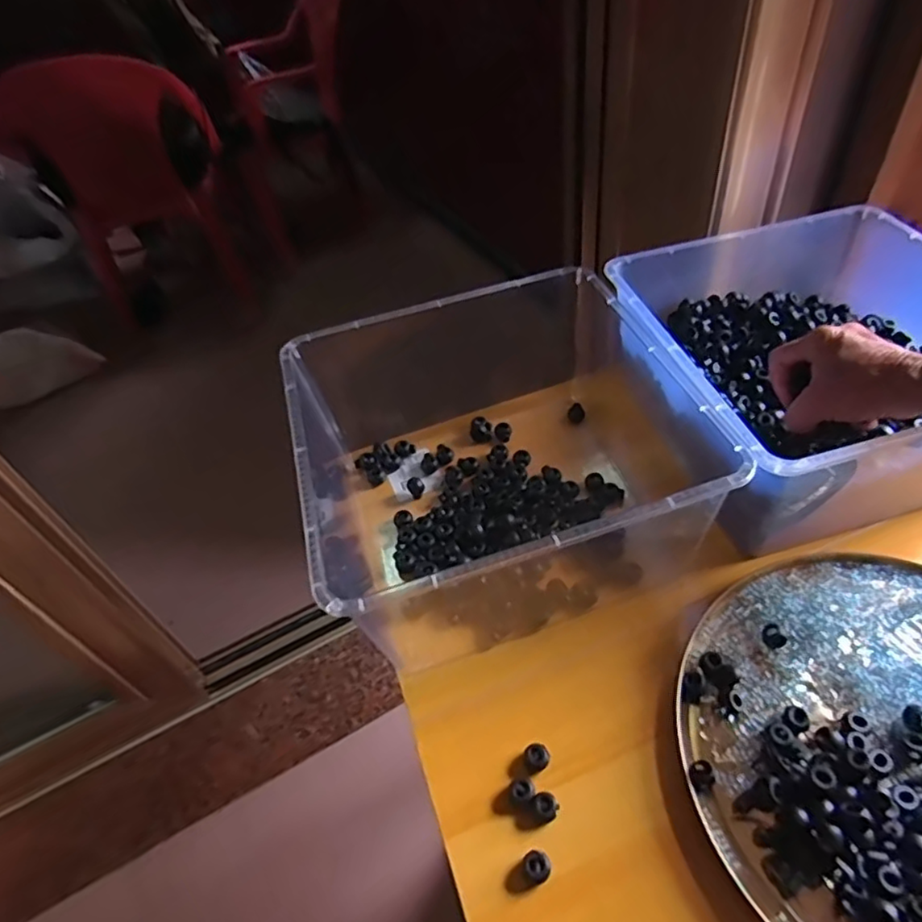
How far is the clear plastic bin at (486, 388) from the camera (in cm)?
53.0
